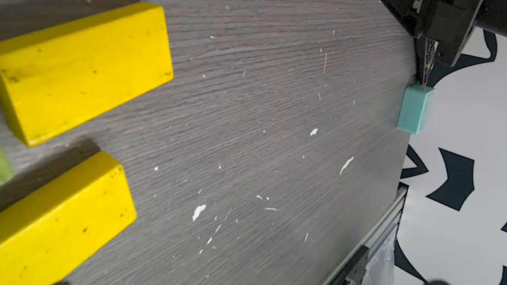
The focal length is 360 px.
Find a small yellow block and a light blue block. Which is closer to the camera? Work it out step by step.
Small yellow block: pixel (24, 250), depth ≈ 12.2 cm
Light blue block: pixel (416, 94), depth ≈ 51.1 cm
Depths: 12.2 < 51.1
Closer to the camera: small yellow block
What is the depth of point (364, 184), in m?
0.48
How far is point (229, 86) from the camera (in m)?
0.21
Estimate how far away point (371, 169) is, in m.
0.49
